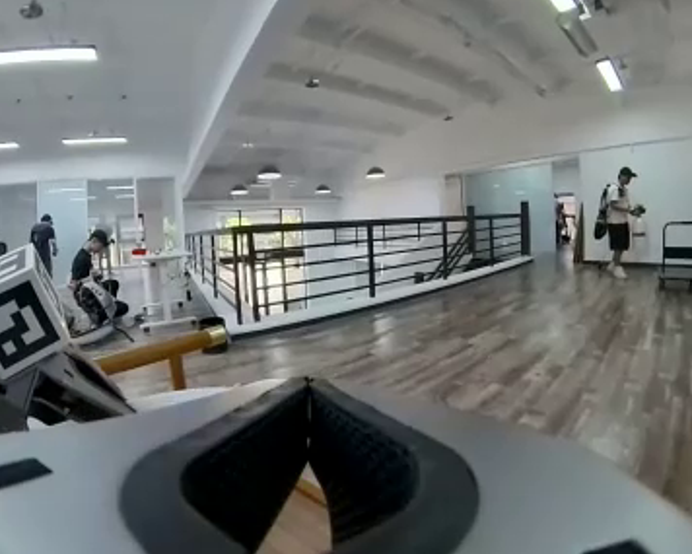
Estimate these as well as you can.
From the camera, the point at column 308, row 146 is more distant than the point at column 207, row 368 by 3.40 m.
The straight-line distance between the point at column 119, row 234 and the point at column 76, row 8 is 4.12 m.
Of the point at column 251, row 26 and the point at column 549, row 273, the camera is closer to the point at column 251, row 26.
